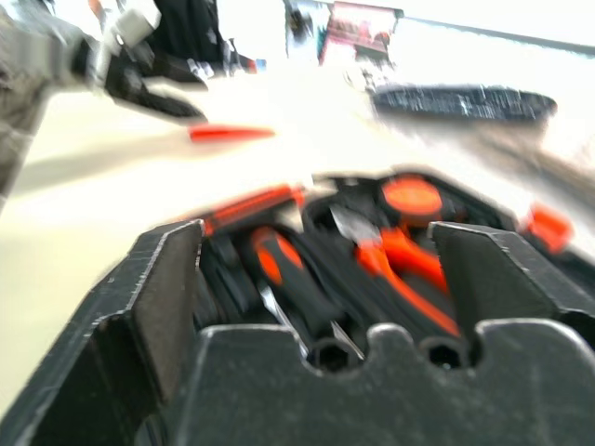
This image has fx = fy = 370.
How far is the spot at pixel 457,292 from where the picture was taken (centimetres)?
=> The spot at pixel 457,292 sits about 8.9 centimetres away.
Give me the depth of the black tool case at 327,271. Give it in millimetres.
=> Roughly 236 millimetres.
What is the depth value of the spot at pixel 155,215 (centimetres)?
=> Somewhere near 32.5 centimetres.
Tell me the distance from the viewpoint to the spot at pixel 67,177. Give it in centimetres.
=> 37.3 centimetres, roughly.
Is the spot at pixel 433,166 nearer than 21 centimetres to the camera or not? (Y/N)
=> N.
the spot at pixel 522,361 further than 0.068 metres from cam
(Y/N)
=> N.
